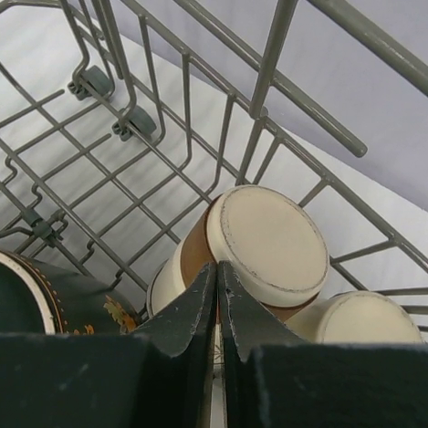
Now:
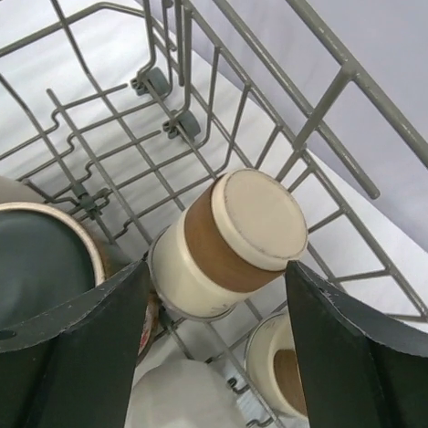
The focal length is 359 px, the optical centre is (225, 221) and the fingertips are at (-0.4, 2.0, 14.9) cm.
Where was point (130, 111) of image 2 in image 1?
[73, 119]
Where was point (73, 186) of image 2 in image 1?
[24, 214]
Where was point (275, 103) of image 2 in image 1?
[224, 72]
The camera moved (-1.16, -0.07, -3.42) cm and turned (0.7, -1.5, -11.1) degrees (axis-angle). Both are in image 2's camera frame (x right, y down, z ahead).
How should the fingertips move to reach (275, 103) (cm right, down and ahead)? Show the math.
Same point in image 1: (224, 72)
Lens distortion: too large to triangulate
Depth ≈ 36.2 cm
Right of the camera = (x - centre x) * depth / focal length = (275 - 225) * 36.2 / 359 = 5.0 cm
Down from the camera = (y - centre y) * depth / focal length = (103 - 221) * 36.2 / 359 = -11.9 cm
From the fingertips = (right, down, depth) - fingertips = (5.0, -11.9, 36.2) - (-0.4, 2.0, 14.9) = (5.4, -13.9, 21.3) cm
Between the fingers? no
